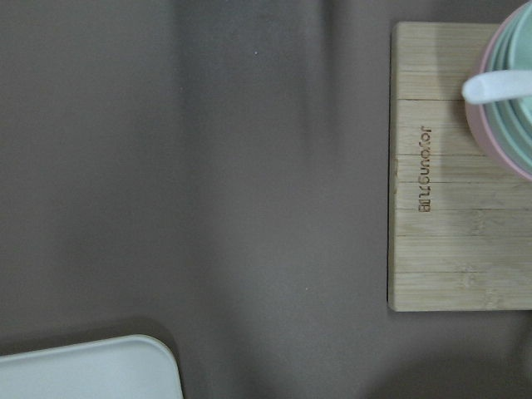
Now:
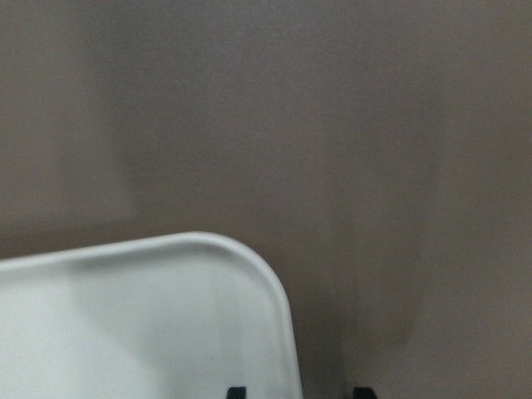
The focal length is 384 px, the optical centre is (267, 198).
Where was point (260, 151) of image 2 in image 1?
[168, 294]
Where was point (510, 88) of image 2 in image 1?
[276, 266]
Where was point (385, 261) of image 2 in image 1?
[227, 342]
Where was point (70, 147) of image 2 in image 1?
[84, 293]
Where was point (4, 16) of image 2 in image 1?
[59, 239]
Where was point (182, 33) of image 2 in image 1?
[134, 246]
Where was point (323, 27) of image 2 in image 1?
[194, 243]
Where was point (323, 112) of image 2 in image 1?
[195, 277]
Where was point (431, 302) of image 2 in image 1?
[250, 362]
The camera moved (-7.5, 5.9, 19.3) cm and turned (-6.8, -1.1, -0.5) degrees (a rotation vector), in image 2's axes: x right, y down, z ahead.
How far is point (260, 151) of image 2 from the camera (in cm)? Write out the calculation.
In image 1: (168, 294)
Lens distortion: small
Corrected for the turn = (168, 294) rotated by (6.8, 1.1, 0.5) degrees = (177, 246)
Disparity in y = 246 - 151 = 95 px
Pixels from centre = 246 - 198 = 48 px
Depth = (focal length * move down - pixels from centre * move ahead) / disparity = (384 * 5.9 - 48 * 19.3) / 95 = (2265.6 - 926.4) / 95 = 1339.2 / 95 = 14.1 cm
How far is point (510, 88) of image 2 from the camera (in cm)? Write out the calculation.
In image 1: (276, 266)
Lens distortion: small
Corrected for the turn = (276, 266) rotated by (6.8, 1.1, 0.5) degrees = (283, 220)
Disparity in x = 283 - 510 = -227 px
Pixels from centre = 283 - 267 = 16 px
Depth = (focal length * move right - pixels from centre * move ahead) / disparity = (384 * (-7.5) - 16 * 19.3) / (-227) = (-2880 - 308.8) / (-227) = -3188.8 / (-227) = 14.0 cm
